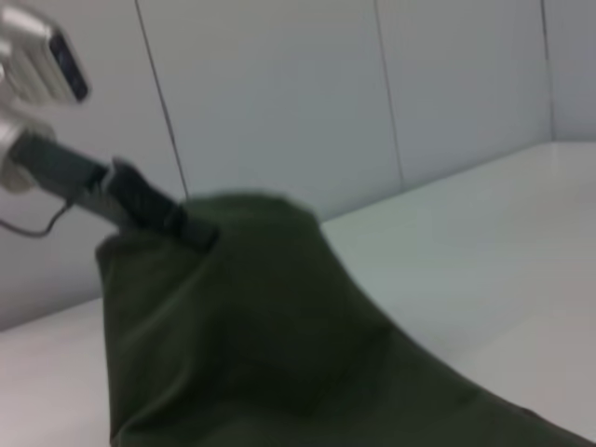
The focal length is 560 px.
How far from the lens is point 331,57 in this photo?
2.930 feet

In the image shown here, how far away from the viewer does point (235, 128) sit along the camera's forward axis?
83.0 cm

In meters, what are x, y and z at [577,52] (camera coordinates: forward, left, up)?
(1.049, -0.505, 0.319)

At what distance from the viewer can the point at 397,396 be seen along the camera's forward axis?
0.375 meters

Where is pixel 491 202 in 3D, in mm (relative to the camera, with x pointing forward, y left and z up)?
(819, -271, 33)

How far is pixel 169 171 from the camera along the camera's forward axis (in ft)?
2.598

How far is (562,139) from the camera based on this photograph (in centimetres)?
113.5

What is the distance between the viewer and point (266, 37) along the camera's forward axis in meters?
0.834

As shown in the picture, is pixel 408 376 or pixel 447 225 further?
pixel 447 225

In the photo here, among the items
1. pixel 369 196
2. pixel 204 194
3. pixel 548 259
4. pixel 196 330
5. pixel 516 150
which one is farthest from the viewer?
pixel 516 150

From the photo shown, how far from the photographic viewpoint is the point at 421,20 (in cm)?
96.4

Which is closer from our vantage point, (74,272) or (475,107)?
(74,272)

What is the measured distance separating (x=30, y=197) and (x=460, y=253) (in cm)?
53.0

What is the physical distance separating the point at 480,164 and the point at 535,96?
0.605 ft

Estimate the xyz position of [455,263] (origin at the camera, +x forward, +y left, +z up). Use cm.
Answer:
(61.4, -16.5, -4.1)

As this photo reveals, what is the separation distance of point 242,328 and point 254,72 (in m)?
0.549

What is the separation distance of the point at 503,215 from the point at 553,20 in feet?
1.755

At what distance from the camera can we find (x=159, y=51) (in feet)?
2.503

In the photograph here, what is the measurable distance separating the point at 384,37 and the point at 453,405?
0.715 m

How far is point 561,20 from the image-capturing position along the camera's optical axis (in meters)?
1.058

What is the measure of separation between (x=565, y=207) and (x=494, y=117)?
390mm

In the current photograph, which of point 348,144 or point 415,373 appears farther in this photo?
point 348,144

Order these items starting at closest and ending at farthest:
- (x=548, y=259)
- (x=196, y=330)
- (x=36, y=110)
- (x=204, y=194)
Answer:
(x=196, y=330) < (x=548, y=259) < (x=36, y=110) < (x=204, y=194)
